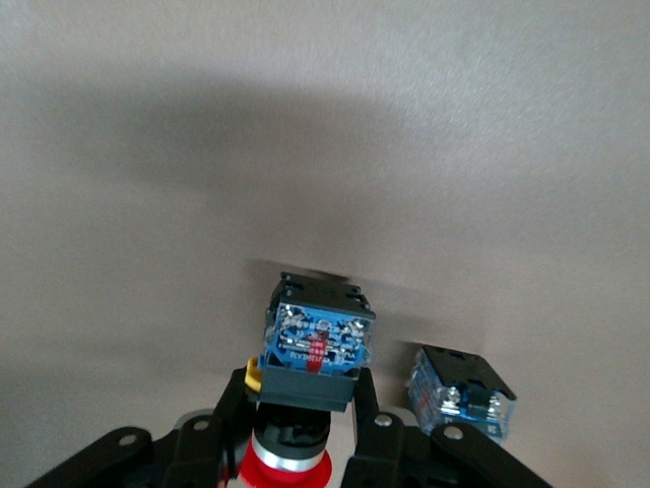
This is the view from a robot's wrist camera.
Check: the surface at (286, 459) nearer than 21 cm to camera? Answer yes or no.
Yes.
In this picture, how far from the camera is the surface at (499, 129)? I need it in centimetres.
13.8 cm.
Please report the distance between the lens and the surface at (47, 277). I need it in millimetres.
160 mm.
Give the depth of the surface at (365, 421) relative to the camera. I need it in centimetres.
11.8 cm.
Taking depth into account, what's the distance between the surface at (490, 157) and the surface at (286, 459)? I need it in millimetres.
131 mm.
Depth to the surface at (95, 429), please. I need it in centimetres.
18.6 cm.
